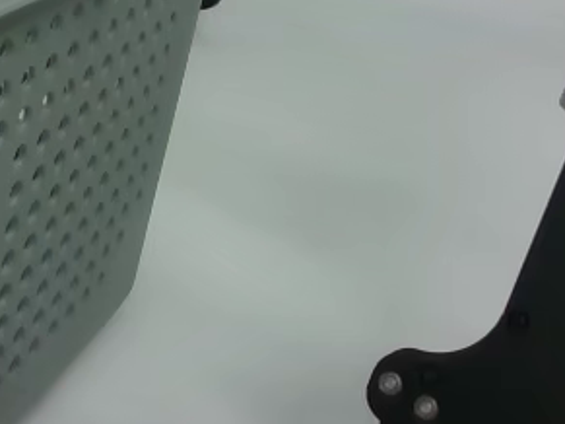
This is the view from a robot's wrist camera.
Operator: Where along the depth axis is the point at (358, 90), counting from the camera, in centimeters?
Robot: ~60.6 centimeters
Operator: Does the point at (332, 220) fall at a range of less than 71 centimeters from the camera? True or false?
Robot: true
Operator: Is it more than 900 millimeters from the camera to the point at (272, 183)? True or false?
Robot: false
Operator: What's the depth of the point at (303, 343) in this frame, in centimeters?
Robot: ~41.8 centimeters
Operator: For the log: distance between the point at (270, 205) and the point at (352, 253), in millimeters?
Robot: ~42 millimeters
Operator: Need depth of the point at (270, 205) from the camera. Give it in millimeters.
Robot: ~492 millimeters
